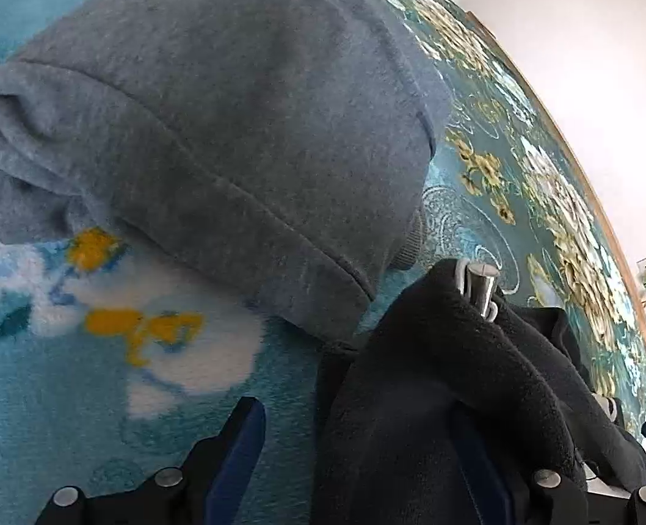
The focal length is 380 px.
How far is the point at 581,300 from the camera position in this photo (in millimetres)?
444

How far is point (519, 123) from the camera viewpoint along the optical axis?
2.155 feet

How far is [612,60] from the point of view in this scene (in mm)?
1552

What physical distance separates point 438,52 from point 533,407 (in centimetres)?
62.9

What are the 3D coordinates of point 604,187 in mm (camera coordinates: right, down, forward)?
(1585, -481, 1676)

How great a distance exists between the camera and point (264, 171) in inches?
5.75

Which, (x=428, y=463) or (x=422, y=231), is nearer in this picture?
(x=428, y=463)

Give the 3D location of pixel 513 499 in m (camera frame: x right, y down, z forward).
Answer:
(0.039, 0.049, 0.059)

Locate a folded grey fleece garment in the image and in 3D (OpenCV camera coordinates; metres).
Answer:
[203, 119], at (-0.046, -0.056, 0.132)

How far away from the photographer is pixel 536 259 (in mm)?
383

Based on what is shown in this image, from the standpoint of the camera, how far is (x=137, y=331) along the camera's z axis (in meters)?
0.134

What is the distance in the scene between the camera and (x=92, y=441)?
10.5 centimetres

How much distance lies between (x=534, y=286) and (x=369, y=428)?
0.317 m

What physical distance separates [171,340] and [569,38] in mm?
2834

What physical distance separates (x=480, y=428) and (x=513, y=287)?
0.270m

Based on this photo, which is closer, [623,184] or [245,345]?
[245,345]

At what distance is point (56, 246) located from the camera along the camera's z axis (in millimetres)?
127

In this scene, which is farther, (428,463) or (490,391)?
(428,463)
